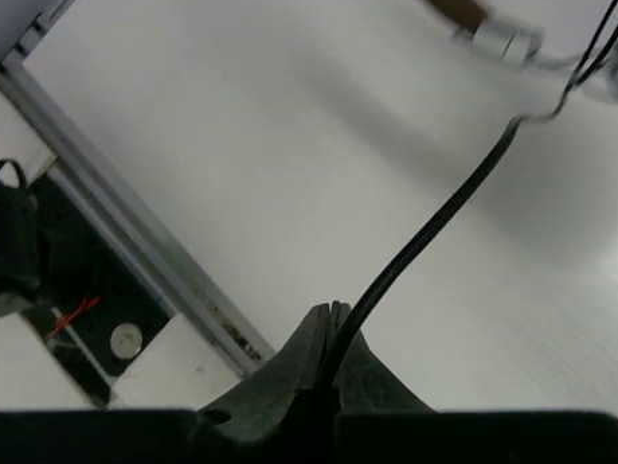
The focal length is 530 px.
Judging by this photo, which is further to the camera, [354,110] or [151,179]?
[151,179]

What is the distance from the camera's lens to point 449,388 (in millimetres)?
360

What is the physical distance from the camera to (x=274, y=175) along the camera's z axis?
17.23 inches

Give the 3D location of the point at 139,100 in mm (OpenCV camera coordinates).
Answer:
(-154, -120, 500)

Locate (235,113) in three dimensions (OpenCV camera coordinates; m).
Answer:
(-0.062, -0.100, 0.461)

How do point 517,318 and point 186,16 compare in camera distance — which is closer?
point 517,318

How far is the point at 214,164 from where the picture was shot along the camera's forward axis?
1.509 feet

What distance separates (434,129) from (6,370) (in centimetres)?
43.2

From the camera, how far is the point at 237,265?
0.44 m

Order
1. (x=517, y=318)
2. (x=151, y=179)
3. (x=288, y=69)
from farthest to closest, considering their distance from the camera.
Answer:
(x=151, y=179) > (x=288, y=69) > (x=517, y=318)

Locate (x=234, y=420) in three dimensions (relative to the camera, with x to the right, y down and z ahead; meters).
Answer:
(-0.010, 0.025, 0.071)

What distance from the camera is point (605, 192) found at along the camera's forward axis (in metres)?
0.35

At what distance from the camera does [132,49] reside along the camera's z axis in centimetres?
51.4

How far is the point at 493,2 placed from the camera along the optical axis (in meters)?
0.40

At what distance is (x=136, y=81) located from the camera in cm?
50.6

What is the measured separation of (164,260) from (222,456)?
0.44 metres

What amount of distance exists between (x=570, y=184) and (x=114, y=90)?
407 millimetres

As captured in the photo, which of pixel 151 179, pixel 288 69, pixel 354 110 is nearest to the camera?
pixel 354 110

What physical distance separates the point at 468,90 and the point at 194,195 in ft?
0.79

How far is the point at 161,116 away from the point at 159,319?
0.18 meters

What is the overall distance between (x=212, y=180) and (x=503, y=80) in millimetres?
246

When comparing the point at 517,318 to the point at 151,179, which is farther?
the point at 151,179

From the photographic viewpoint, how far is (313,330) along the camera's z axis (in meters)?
0.12
